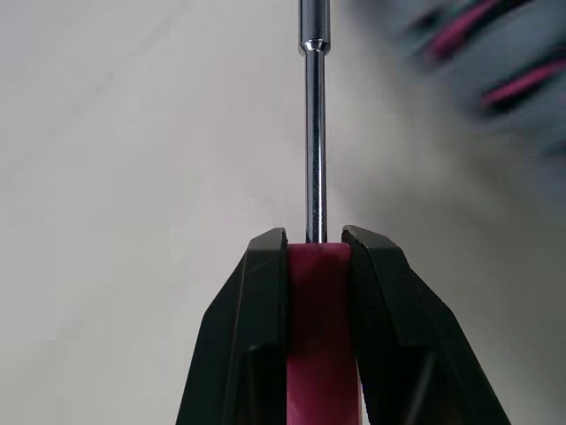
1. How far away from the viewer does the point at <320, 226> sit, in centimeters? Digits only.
9.2
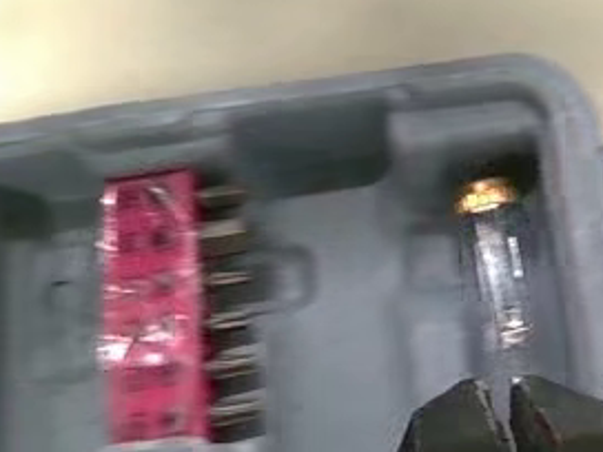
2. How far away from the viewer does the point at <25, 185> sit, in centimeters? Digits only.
16.5
